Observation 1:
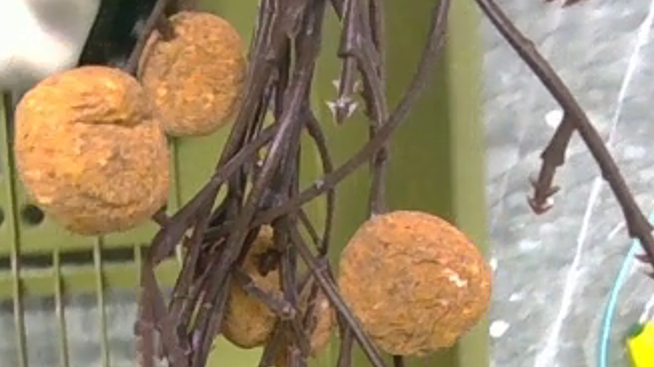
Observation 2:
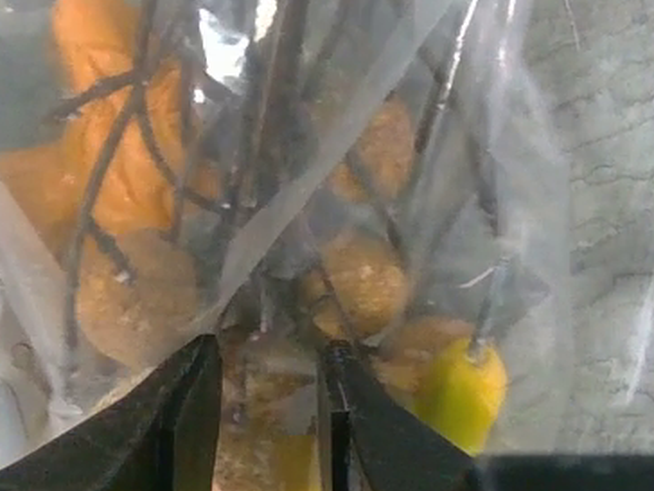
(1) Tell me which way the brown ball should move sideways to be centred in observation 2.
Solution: Right
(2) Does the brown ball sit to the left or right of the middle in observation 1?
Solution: Left
